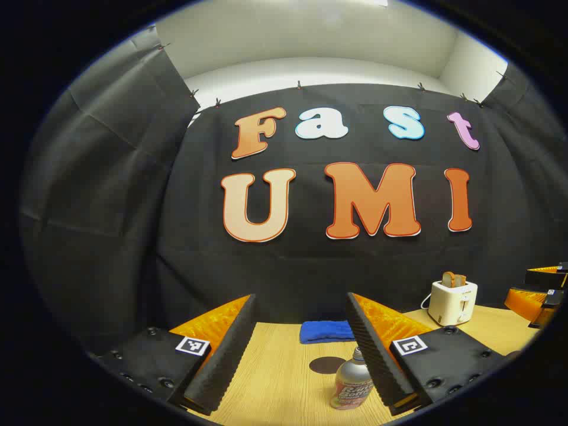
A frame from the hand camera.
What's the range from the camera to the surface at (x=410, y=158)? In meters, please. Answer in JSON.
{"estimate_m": 0.620}
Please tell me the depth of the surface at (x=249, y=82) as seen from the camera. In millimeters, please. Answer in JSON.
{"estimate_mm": 1130}
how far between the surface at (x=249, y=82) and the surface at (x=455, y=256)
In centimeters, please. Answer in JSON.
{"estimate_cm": 176.7}
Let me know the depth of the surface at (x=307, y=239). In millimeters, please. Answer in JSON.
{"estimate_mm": 633}
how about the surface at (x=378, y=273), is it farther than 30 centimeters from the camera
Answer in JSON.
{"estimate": true}
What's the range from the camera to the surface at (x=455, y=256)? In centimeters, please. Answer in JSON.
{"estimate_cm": 48.5}
